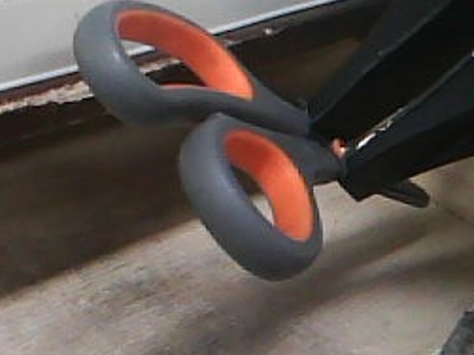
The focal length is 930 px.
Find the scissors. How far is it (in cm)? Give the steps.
Pixel: (253, 133)
Opposite edges: (94, 7), (322, 235)
Size in the image = √((322 − 94)² + (235 − 7)²) = 322 px
Physical size ≈ 7.7 cm
Distance from the camera = focal length × physical size / size in the image = 930 × 7.7 / 322 = 22.2 cm
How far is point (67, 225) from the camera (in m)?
0.365
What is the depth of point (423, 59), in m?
0.272
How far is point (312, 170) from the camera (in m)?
0.256
